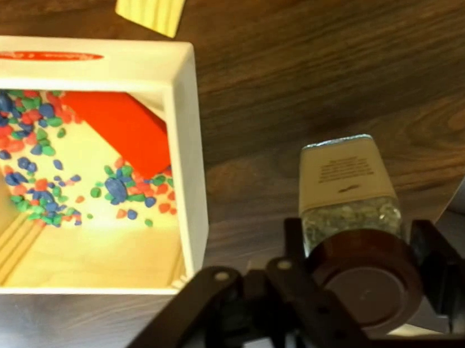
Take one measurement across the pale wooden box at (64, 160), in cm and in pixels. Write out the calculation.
Actual size: about 14.3 cm
Edges: (64, 293), (65, 38)
Size in pixels = sqrt((65 - 64)^2 + (293 - 38)^2) = 255 px
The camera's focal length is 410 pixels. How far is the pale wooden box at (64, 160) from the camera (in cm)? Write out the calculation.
Depth = focal length * actual size / size in pixels = 410 * 14.3 / 255 = 23.0 cm
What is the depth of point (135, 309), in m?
0.348
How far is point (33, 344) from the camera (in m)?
0.373
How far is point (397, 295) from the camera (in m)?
0.144
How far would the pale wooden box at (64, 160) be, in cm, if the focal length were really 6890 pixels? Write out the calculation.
Depth = focal length * actual size / size in pixels = 6890 * 14.3 / 255 = 386.4 cm
